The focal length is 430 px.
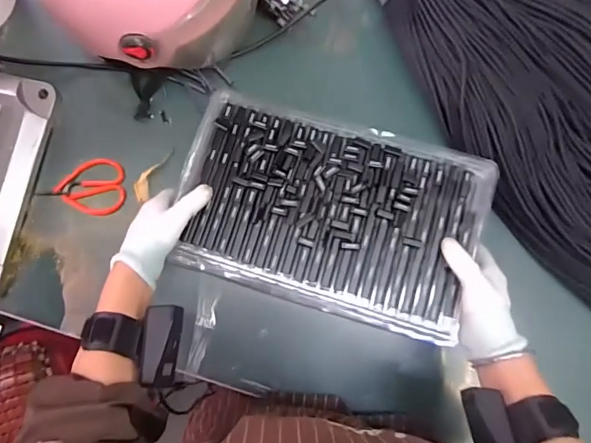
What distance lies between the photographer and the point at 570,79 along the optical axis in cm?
54.1

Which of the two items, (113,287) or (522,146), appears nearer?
(113,287)

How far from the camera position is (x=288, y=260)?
0.480m

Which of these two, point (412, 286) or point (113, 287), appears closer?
point (113, 287)

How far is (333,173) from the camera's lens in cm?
49.1

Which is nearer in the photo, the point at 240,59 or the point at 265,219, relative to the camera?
the point at 265,219

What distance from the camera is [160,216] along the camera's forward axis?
0.433 metres

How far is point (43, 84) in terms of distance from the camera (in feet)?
1.785

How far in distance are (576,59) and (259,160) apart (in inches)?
15.70

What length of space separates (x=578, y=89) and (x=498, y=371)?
34.9 centimetres

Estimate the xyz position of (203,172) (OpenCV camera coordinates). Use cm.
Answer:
(-10.6, -5.7, 48.5)

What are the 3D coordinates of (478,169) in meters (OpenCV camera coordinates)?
(0.206, -0.060, 0.506)

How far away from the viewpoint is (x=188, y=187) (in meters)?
0.483

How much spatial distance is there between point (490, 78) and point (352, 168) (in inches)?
8.23

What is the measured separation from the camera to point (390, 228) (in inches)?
19.25

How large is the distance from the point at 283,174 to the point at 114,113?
35.9cm

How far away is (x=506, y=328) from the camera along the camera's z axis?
45.2 centimetres

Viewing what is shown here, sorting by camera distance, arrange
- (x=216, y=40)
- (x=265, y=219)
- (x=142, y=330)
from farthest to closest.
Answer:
1. (x=216, y=40)
2. (x=265, y=219)
3. (x=142, y=330)

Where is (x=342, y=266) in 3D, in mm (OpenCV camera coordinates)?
(50, 49, 482)

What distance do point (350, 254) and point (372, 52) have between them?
28.7 cm

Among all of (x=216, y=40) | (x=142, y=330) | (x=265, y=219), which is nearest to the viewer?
(x=142, y=330)

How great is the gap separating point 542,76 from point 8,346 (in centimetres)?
97.5

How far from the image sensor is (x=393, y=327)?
18.83 inches
